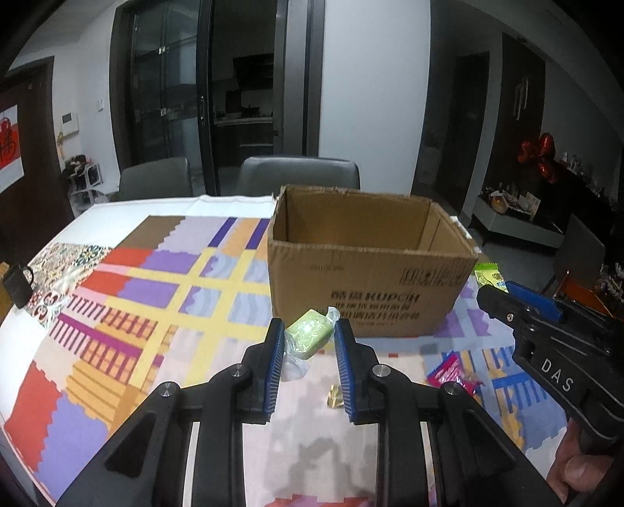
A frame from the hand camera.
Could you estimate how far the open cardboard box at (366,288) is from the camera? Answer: I'd estimate 24.8cm.
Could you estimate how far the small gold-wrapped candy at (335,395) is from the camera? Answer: I'd estimate 24.3cm.
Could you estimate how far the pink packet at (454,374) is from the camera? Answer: I'd estimate 23.9cm.
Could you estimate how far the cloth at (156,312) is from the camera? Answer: I'd estimate 32.7cm.
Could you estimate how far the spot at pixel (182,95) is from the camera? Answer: I'd estimate 114.8cm.
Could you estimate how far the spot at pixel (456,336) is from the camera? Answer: I'd estimate 31.0cm.
